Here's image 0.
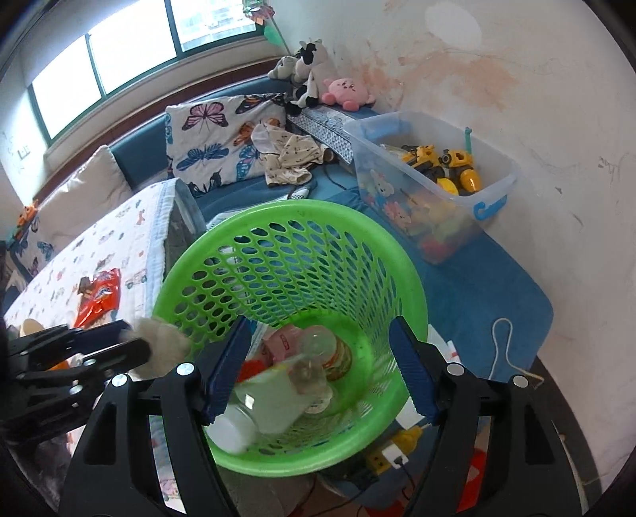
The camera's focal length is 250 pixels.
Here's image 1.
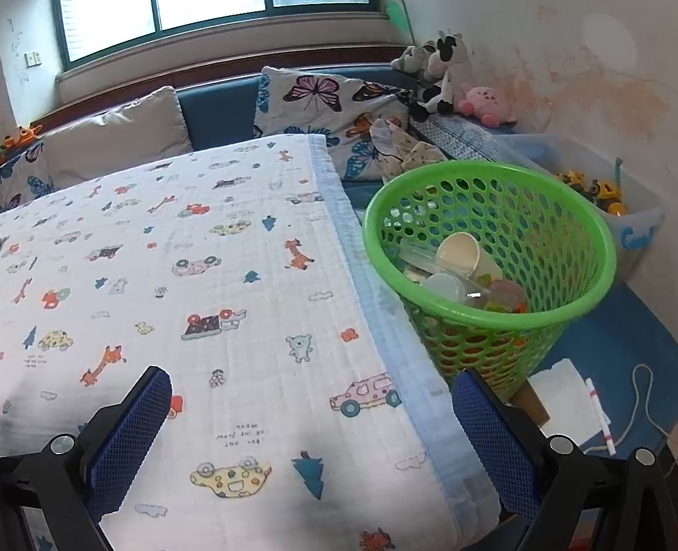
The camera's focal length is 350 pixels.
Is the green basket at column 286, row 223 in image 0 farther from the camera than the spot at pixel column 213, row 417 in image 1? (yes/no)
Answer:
Yes.
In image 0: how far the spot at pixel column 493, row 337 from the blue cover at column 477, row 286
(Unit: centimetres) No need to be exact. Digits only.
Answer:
14
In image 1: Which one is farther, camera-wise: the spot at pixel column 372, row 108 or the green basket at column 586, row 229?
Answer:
spot at pixel column 372, row 108
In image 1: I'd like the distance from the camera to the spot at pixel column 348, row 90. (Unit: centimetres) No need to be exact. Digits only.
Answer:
119
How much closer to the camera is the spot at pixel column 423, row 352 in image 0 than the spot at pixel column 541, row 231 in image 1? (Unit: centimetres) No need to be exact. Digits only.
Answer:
31
